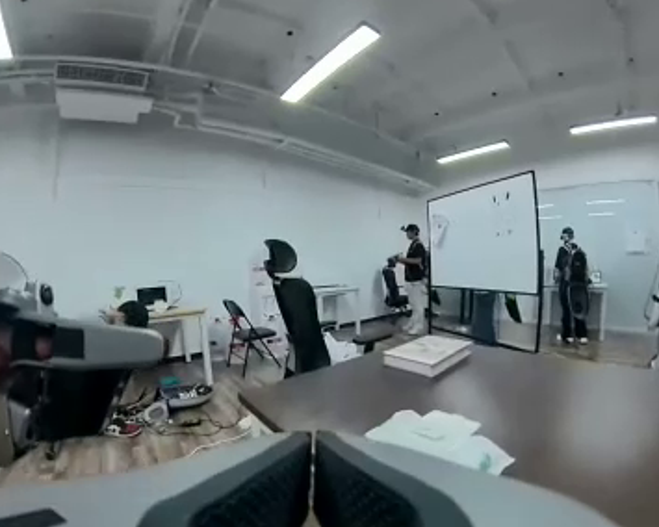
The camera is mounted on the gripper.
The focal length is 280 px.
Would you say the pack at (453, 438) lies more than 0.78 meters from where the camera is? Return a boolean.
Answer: false
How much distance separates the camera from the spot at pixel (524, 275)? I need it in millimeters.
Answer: 1869 millimeters
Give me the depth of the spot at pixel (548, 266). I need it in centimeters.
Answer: 418.0 centimeters
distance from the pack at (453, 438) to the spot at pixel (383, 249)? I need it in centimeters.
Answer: 525.7 centimeters
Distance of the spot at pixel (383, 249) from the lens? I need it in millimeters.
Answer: 5491 millimeters
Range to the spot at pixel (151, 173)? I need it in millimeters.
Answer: 2938 millimeters
